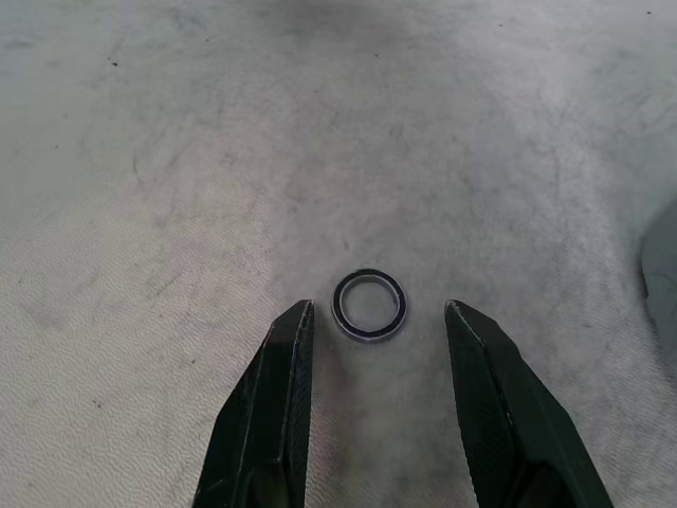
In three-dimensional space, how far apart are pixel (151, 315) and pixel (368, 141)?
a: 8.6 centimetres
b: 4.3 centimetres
a
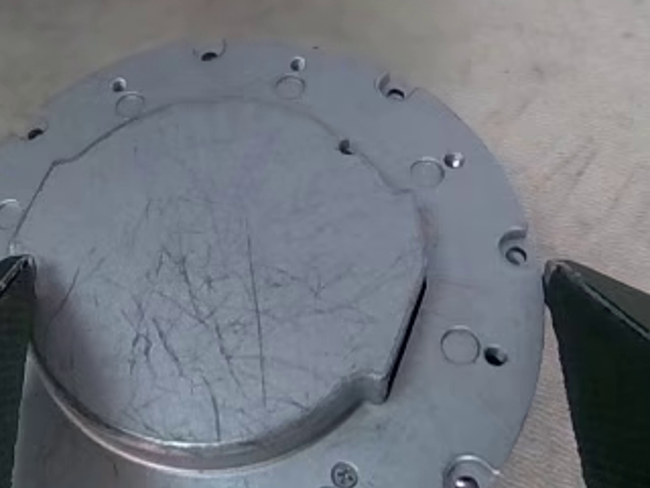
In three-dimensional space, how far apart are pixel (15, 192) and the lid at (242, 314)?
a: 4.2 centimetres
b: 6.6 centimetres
a
